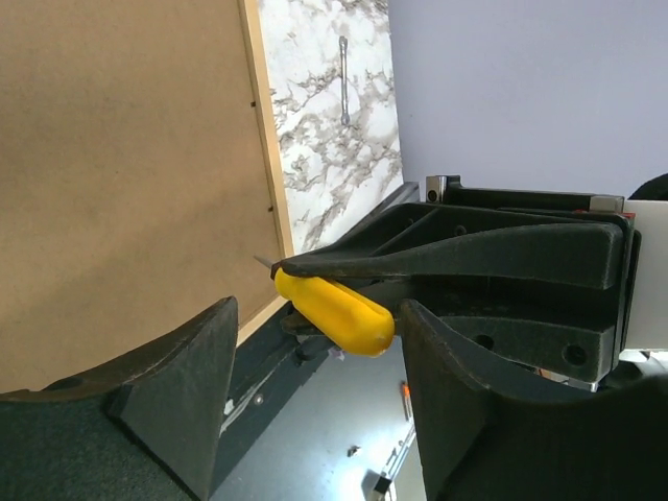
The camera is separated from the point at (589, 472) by 43 millimetres.
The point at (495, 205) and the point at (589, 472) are 165 millimetres apart.
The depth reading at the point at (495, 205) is 194 millimetres.
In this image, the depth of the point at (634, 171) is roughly 585 millimetres.
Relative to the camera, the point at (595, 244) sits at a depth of 136 millimetres.
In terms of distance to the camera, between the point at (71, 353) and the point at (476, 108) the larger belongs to the point at (476, 108).
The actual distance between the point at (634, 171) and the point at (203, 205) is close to 599 millimetres.
